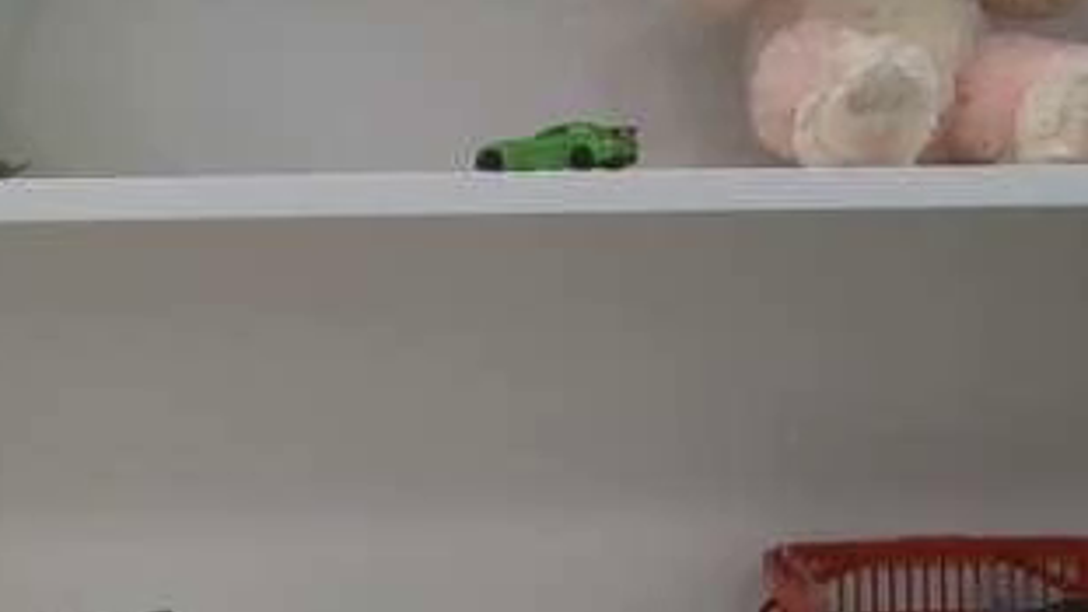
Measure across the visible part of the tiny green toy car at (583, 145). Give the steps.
True size ≈ 7.4 cm
Edges: (488, 145), (638, 145)
Size in the image = 638 - 488 = 150 px
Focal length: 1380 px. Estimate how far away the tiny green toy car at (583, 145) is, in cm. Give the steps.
Depth = focal length · true size / size in the image = 1380 · 7.4 / 150 = 68.1 cm
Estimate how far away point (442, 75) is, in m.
0.83
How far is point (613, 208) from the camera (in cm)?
60.9
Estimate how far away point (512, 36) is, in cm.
83.1
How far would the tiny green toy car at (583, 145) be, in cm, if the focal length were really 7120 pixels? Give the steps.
Depth = focal length · true size / size in the image = 7120 · 7.4 / 150 = 351.3 cm
